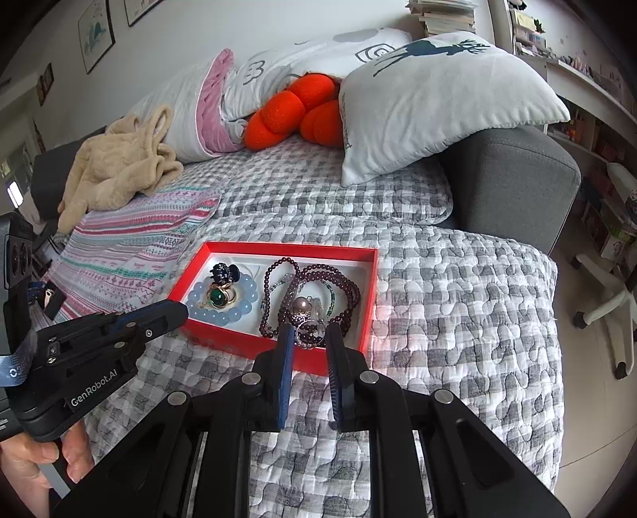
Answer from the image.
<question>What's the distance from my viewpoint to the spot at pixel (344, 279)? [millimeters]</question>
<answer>Approximately 199 millimeters</answer>
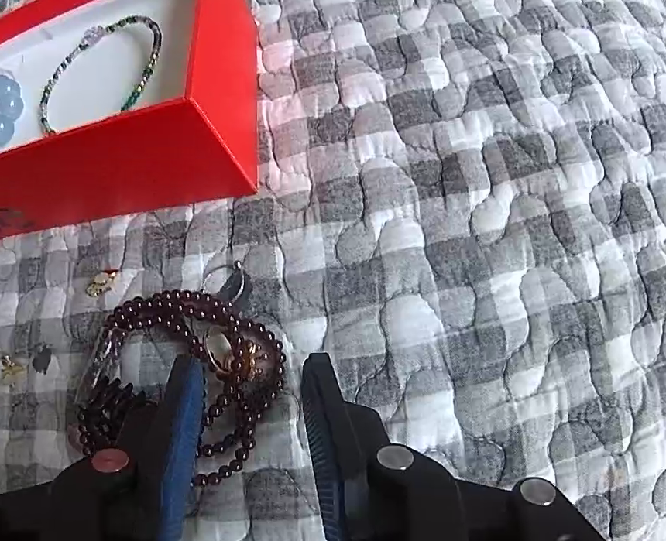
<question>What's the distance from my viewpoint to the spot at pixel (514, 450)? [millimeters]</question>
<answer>Approximately 127 millimeters</answer>
